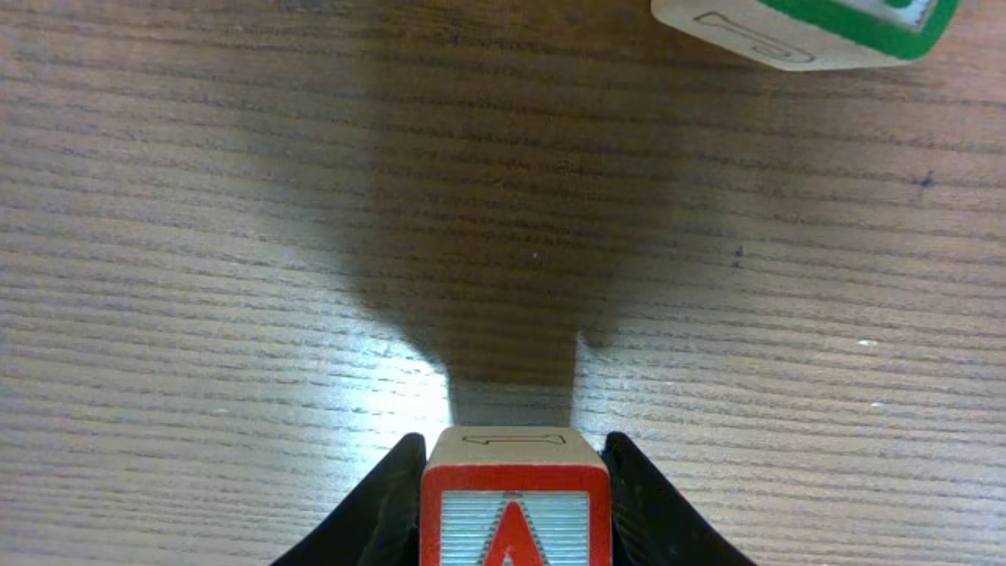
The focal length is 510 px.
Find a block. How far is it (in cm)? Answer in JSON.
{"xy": [794, 33], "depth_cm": 7.0}
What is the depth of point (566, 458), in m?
0.08
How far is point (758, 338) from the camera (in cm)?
11.1
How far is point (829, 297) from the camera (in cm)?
10.8
